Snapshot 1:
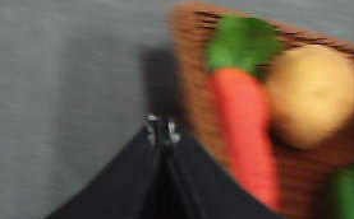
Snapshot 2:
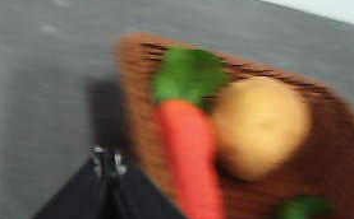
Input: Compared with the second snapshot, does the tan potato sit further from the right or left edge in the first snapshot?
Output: left
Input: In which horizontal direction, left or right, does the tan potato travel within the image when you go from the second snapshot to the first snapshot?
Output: right
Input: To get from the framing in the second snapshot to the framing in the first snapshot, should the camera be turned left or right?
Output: left
